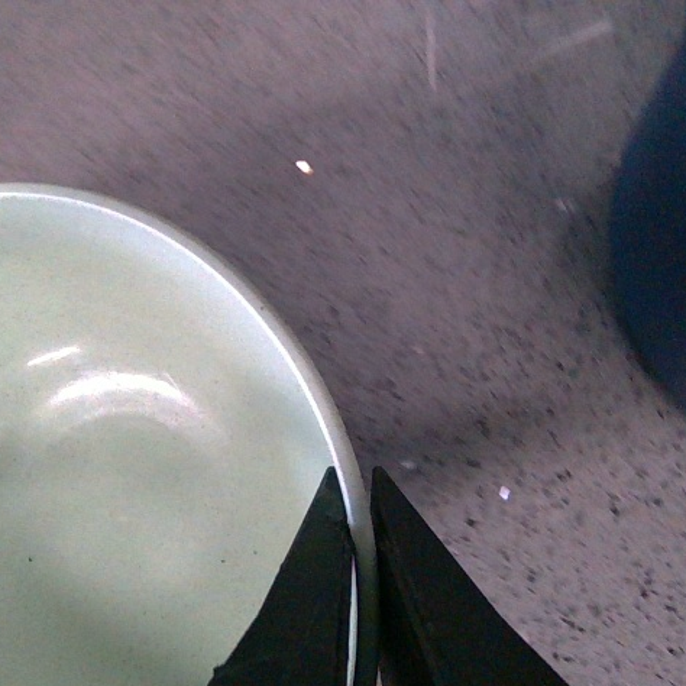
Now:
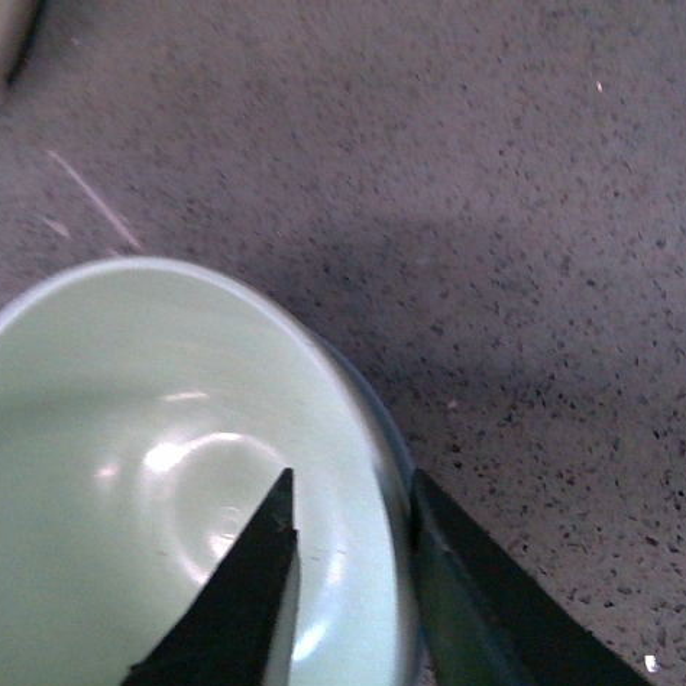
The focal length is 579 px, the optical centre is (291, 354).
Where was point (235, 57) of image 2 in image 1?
out of view
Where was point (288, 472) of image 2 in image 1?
on the gripper
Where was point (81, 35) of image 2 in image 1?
out of view
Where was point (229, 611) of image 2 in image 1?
on the gripper
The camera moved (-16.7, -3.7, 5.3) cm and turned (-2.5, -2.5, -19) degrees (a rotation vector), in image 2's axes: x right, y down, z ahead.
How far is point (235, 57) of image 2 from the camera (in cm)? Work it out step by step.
In image 1: out of view, so can't triangulate
Depth ≈ 22.3 cm
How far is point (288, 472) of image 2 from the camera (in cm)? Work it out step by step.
In image 1: it moves with the camera, so can't triangulate
Depth ≈ 9.6 cm
